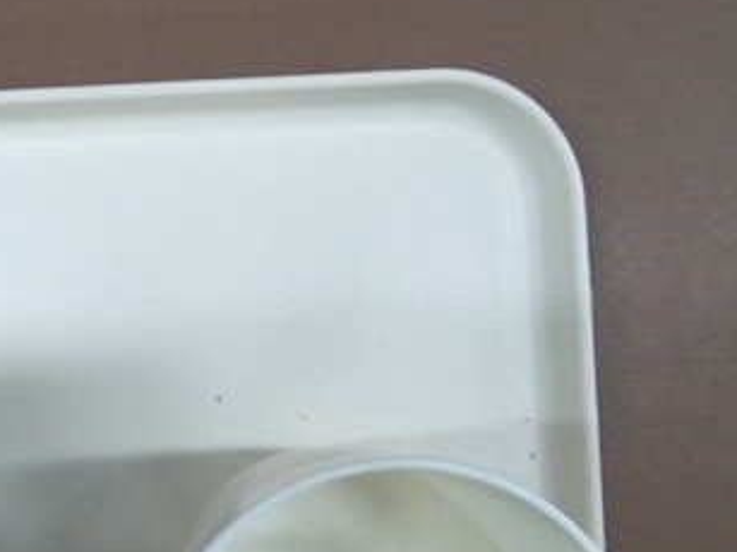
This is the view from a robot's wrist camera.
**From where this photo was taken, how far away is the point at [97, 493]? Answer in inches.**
That's 8.7 inches.

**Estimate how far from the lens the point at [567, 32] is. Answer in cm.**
It's about 24.8 centimetres away.

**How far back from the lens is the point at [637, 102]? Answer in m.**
Roughly 0.249 metres from the viewpoint.

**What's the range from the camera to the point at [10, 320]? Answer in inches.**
8.7 inches.

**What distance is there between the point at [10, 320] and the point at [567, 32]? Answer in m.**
0.158 metres

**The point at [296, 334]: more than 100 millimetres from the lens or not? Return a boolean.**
true

